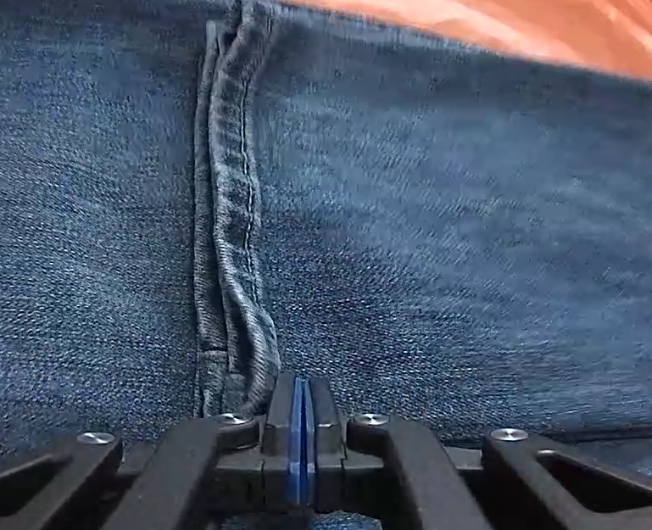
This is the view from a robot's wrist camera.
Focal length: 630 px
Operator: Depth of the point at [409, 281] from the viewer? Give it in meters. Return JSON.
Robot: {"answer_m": 0.202}
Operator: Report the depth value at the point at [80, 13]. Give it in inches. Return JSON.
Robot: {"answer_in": 8.8}
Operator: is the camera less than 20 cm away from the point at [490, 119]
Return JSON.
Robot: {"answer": false}
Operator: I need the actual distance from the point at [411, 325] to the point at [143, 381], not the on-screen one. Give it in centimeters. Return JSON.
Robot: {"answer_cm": 8.1}
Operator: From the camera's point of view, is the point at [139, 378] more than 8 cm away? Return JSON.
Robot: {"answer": true}
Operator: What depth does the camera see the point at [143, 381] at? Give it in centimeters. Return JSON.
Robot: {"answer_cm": 15.4}
